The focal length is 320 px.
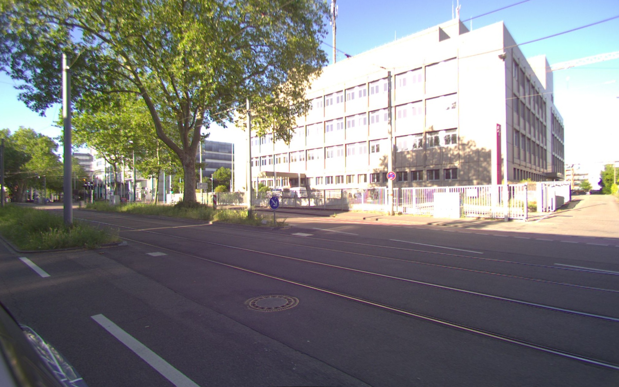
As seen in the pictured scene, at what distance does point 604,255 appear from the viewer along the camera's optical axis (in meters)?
7.88

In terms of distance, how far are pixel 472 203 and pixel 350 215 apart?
9.54 m

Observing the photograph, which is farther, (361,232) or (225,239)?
(361,232)

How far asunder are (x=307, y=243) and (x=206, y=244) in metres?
3.21

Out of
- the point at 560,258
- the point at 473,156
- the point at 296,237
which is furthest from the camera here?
the point at 473,156

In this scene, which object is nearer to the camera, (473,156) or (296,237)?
(296,237)

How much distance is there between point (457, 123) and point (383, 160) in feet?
39.0

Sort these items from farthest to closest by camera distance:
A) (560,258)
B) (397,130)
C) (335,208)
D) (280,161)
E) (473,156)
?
(280,161), (397,130), (473,156), (335,208), (560,258)

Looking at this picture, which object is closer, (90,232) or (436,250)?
(436,250)

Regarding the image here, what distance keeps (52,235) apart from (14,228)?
603 centimetres

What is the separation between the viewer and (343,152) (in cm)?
5563

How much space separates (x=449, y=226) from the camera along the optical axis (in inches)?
642

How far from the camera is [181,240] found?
1153 centimetres

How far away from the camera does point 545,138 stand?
213ft

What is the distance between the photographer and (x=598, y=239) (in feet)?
36.2

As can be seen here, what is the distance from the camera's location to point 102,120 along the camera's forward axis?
117ft

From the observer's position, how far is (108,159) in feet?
130

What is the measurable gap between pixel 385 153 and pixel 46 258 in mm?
47190

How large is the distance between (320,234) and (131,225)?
11.5 metres

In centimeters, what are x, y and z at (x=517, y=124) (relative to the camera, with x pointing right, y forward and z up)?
(3025, 4578, 941)

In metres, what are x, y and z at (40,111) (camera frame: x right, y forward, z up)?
(-15.99, 19.47, 4.76)

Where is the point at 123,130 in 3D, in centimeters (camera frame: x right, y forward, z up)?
(-1765, 3134, 588)

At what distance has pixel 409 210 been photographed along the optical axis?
23.3m
